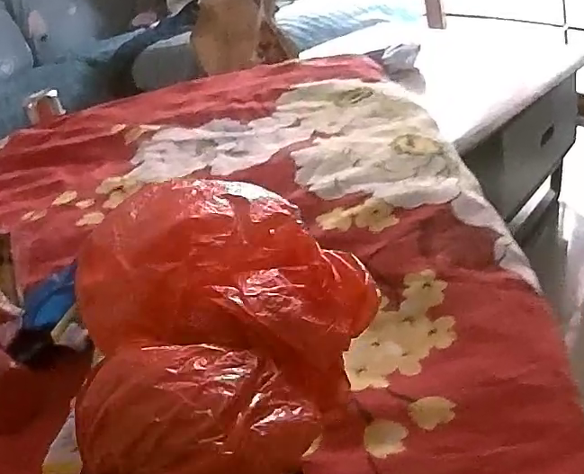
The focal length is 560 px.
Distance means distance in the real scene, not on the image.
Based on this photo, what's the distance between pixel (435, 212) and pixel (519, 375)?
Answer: 12.2 centimeters.
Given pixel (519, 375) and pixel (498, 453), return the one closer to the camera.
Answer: Pixel (498, 453).
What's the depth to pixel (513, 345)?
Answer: 22.3 centimeters.
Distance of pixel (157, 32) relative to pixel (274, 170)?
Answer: 198.6 centimeters.
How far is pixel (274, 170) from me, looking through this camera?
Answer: 38.8 centimeters.
